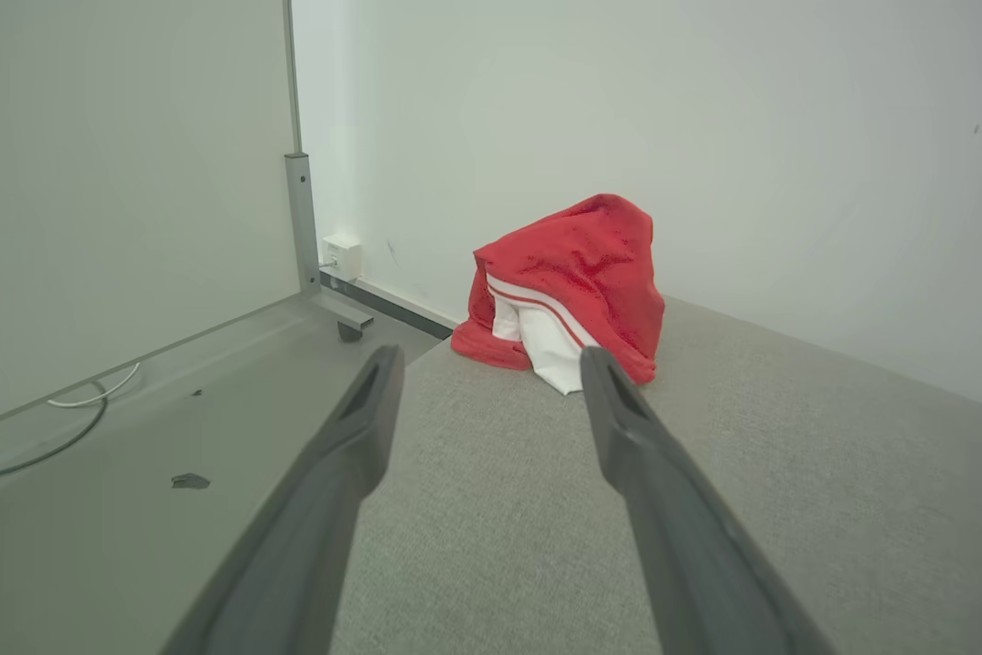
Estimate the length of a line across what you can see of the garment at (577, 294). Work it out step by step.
Physical span ≈ 15.8 cm
Opposite edges: (469, 308), (654, 285)
Span in the image = √((654 - 469)² + (308 - 285)²) = 186 px
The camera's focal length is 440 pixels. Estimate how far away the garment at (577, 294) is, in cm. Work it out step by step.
Distance = focal length × physical span / span in the image = 440 × 15.8 / 186 = 37.4 cm
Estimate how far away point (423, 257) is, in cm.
95.9
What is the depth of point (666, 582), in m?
0.065
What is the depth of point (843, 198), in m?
0.553
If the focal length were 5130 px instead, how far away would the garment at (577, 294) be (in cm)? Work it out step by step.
Distance = focal length × physical span / span in the image = 5130 × 15.8 / 186 = 435.8 cm
